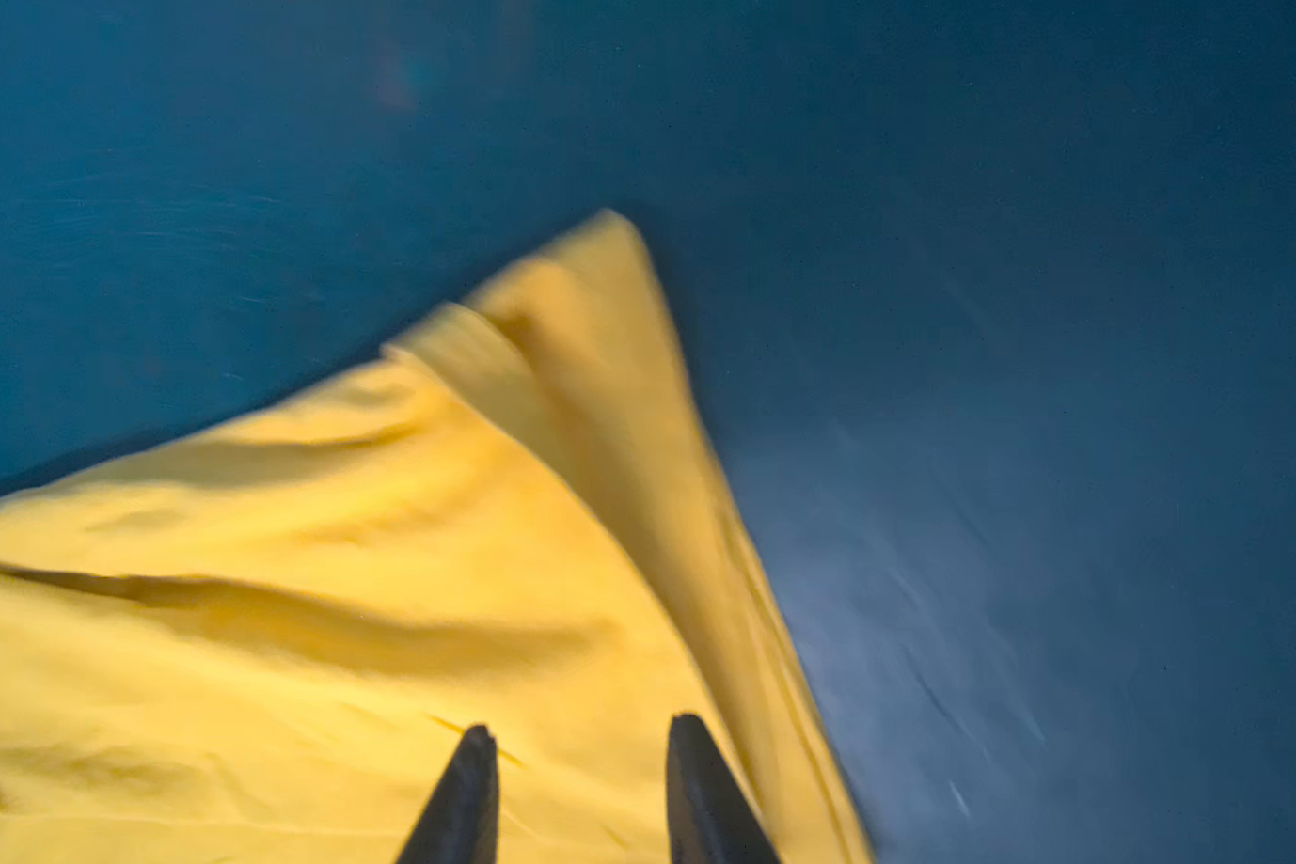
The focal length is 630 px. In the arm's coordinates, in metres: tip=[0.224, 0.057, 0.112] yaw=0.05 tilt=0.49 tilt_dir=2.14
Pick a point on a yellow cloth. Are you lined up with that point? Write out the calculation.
Yellow cloth: pixel (61, 734)
Spot straight below the gripper: (643, 568)
Error right in the picture ≈ -0.225 m
Error up in the picture ≈ -0.077 m
Picture right, in the arm's axes = (cos(yaw), sin(yaw)) = (cos(0.05), sin(0.05)) = (0.999, 0.050)
Picture up, in the arm's axes = (-sin(yaw), cos(yaw)) = (-0.050, 0.999)
Move = error right · picture right + error up · picture up = -0.225 · (0.999, 0.050) + (-0.077) · (-0.050, 0.999) = (-0.221, -0.088) m
Target = tip + move = (0.224, 0.057) + (-0.221, -0.088) = (0.003, -0.031) m
Length of the move = √((-0.221)² + (-0.088)²) = 0.238 m
Lined up (within 0.02 m)? 0.238 ≥ 0.02, so no
